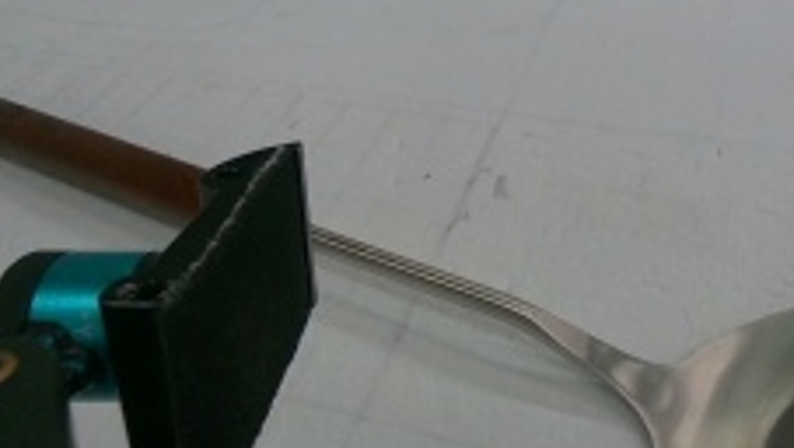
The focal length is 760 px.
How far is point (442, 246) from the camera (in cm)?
22.5
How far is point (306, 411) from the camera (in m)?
0.185
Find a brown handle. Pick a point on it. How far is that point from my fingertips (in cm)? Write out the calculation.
Where the fingertips would meet: pixel (552, 204), depth ≈ 11.2 cm
Brown handle: pixel (131, 173), depth ≈ 23.6 cm
Forward = object depth - fingertip depth = 23.6 - 11.2 = 12.4 cm
Right of the fingertips ≈ -12.1 cm
Down from the fingertips ≈ -0.2 cm
Total distance = √(forward² + right² + down²) = √(12.4² + (-12.1)² + (-0.2)²) = 17.3 cm
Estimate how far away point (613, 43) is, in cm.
30.8
